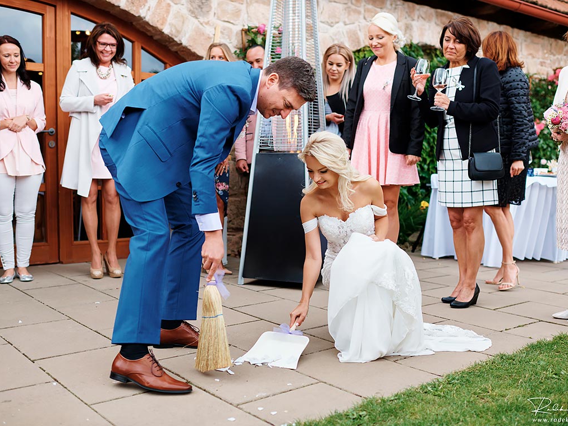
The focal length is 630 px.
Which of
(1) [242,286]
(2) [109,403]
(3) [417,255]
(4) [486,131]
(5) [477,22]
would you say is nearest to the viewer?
(2) [109,403]

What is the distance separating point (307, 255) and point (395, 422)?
1.22 metres

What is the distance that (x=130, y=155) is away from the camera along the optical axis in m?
2.69

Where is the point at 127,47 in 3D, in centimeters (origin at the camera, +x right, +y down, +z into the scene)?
(-146, -154, 588)

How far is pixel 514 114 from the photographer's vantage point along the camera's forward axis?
16.1 feet

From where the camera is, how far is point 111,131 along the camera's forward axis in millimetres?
2760

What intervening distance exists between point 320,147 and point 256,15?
354 centimetres

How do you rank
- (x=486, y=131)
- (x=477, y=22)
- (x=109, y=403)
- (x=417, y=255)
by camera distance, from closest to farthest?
1. (x=109, y=403)
2. (x=486, y=131)
3. (x=417, y=255)
4. (x=477, y=22)

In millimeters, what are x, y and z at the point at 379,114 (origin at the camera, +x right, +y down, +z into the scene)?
(718, -741, 4711)

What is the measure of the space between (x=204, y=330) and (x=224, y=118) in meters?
0.92

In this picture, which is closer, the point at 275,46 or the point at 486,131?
the point at 486,131

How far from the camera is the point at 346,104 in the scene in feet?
16.7

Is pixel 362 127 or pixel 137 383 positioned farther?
pixel 362 127

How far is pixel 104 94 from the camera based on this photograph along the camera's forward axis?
5020mm

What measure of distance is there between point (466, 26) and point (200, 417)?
3066mm

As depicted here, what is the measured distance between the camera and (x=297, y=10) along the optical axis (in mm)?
4980

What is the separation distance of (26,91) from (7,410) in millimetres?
3171

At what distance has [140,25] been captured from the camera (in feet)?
18.8

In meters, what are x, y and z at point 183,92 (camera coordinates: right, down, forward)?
(-0.43, -0.52, 2.71)

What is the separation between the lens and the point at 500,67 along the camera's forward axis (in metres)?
4.94

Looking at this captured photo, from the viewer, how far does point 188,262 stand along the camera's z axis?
10.4 feet

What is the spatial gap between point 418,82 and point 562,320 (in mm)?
1772

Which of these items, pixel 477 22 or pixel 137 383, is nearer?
pixel 137 383
